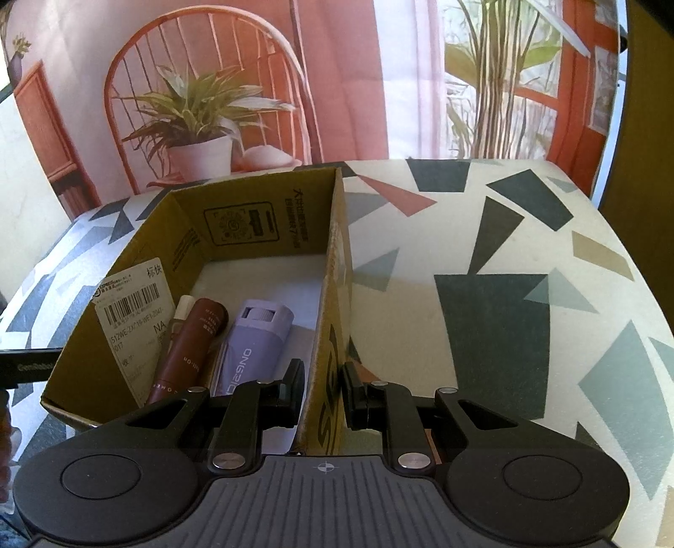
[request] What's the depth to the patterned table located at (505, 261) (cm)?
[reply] 28.7
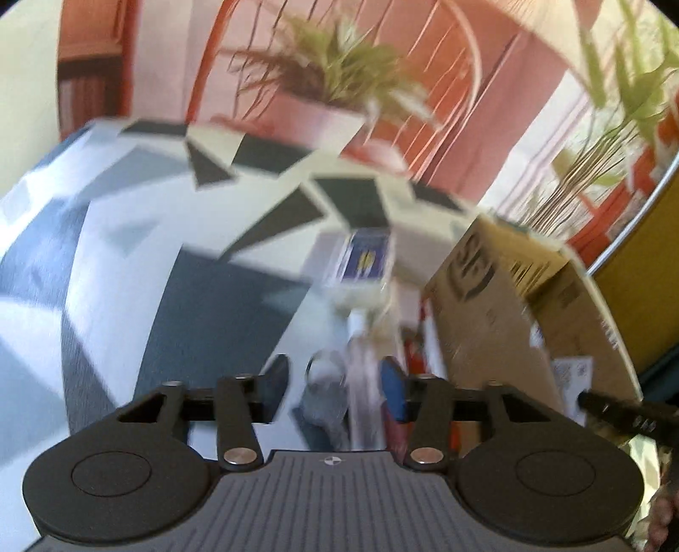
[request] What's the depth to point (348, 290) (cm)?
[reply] 23.7
